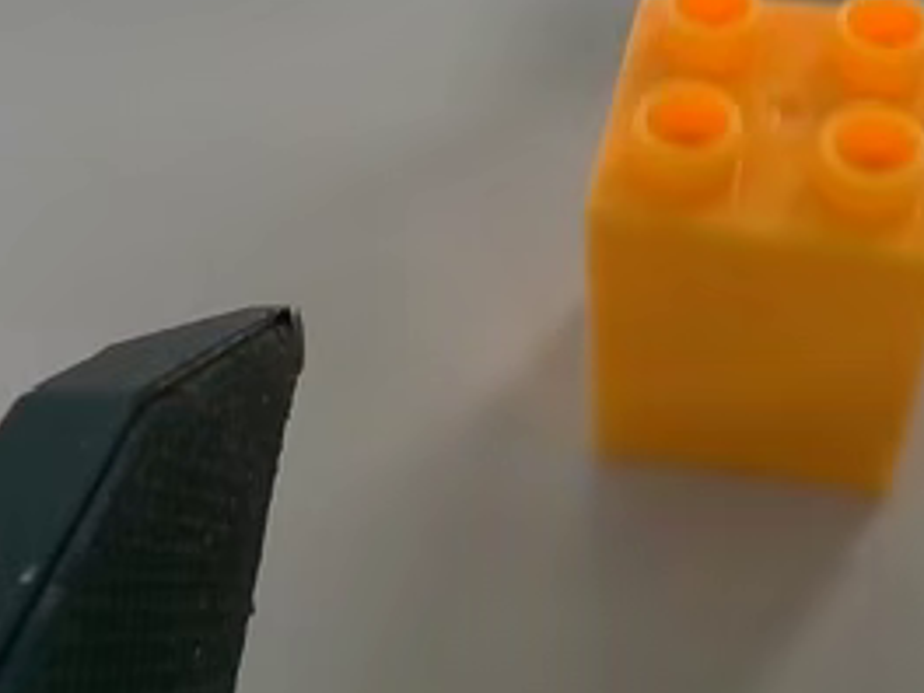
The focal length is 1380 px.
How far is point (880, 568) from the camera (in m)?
0.155
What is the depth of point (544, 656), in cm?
14.9
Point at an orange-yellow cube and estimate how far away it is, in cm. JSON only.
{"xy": [775, 183], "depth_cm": 13.9}
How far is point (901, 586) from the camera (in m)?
0.153
